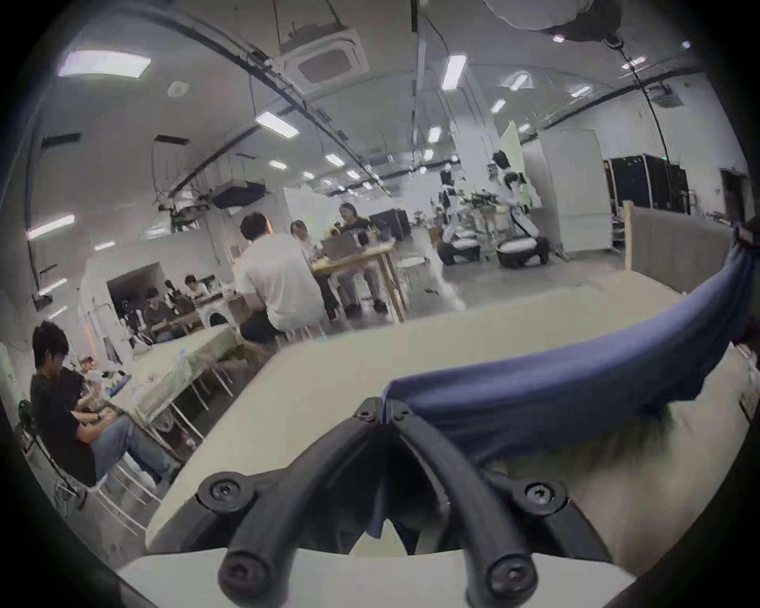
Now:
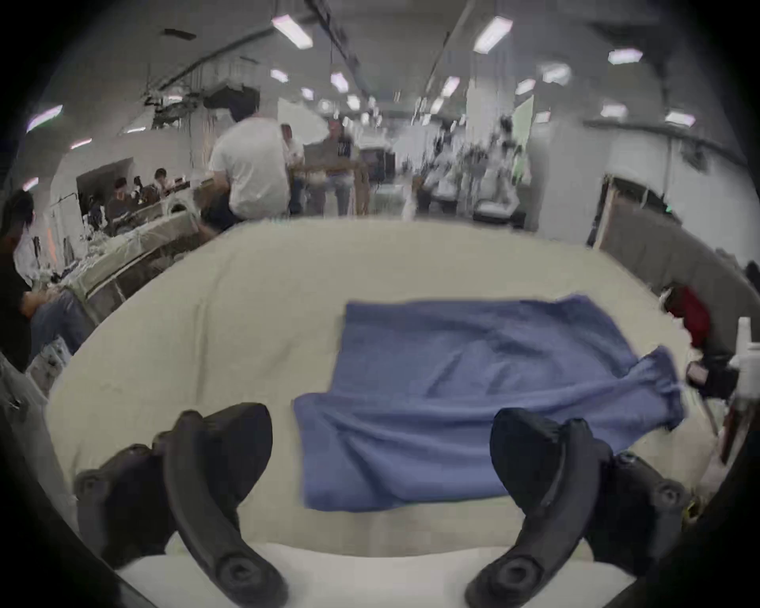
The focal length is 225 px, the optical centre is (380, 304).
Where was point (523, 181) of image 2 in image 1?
[534, 205]
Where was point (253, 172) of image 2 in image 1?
[284, 289]
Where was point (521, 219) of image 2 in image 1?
[546, 245]
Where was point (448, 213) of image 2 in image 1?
[474, 261]
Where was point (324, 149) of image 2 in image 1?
[342, 242]
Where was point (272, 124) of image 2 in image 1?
[288, 235]
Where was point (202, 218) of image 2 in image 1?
[244, 336]
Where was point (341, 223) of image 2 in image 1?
[384, 332]
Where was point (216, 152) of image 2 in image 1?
[241, 273]
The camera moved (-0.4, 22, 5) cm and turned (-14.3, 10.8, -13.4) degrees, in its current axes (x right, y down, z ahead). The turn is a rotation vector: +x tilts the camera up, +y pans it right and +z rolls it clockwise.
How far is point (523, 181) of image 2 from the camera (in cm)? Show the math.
Same point in image 1: (534, 205)
Lens distortion: too large to triangulate
Estimated depth ≈ 260.7 cm
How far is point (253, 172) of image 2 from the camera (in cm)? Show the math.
Same point in image 1: (284, 289)
Lens distortion: too large to triangulate
Estimated depth ≈ 105.7 cm
